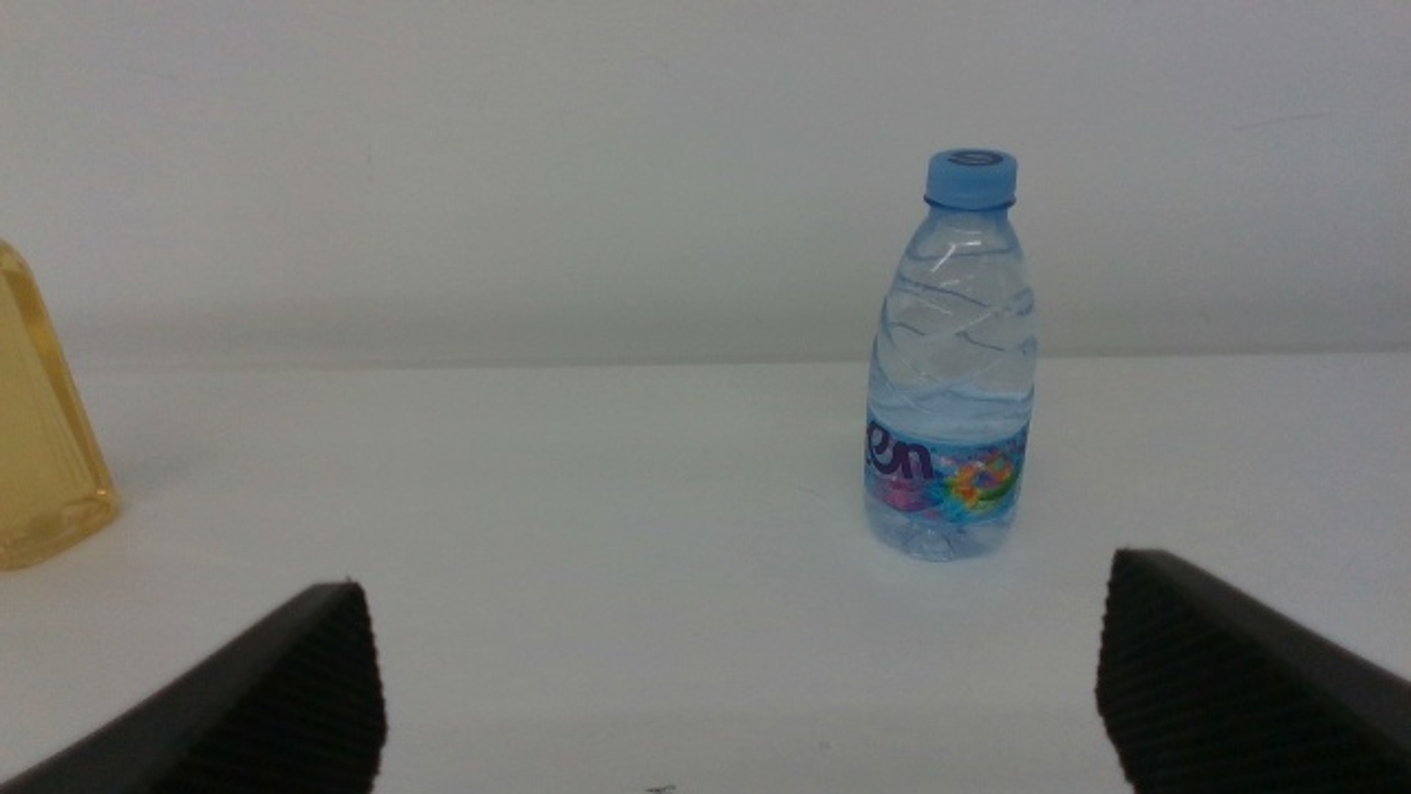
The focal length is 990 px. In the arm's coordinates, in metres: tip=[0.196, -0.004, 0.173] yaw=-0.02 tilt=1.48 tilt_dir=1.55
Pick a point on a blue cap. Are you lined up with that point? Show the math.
Blue cap: pixel (973, 175)
Where the gripper would land if it went straight down: below the picture
Error right in the picture ≈ 0.089 m
Error up in the picture ≈ 0.263 m
Picture right, in the arm's axes = (cos(yaw), sin(yaw)) = (cos(-0.02), sin(-0.02)) = (1.000, -0.020)
Picture up, in the arm's axes = (-sin(yaw), cos(yaw)) = (0.020, 1.000)
Move = error right * picture right + error up * picture up = 0.089 * (1.000, -0.020) + 0.263 * (0.020, 1.000) = (0.094, 0.261) m
Goal = tip + move = (0.196, -0.004) + (0.094, 0.261) = (0.290, 0.257) m
Distance to move = sqrt(0.094^2 + 0.261^2) = 0.277 m
Lined up (within 0.02 m)? 0.277 >= 0.02, so no
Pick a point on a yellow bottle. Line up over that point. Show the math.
Yellow bottle: pixel (56, 484)
Where the gripper would land if it went straight down: below the picture
Error right in the picture ≈ -0.301 m
Error up in the picture ≈ 0.295 m
Picture right, in the arm's axes = (cos(yaw), sin(yaw)) = (cos(-0.02), sin(-0.02)) = (1.000, -0.020)
Picture up, in the arm's axes = (-sin(yaw), cos(yaw)) = (0.020, 1.000)
Move = error right * picture right + error up * picture up = -0.301 * (1.000, -0.020) + 0.295 * (0.020, 1.000) = (-0.295, 0.301) m
Goal = tip + move = (0.196, -0.004) + (-0.295, 0.301) = (-0.099, 0.297) m
Distance to move = sqrt((-0.295)^2 + 0.301^2) = 0.421 m
Lined up before moving (within 0.02 m)? 0.421 >= 0.02, so no
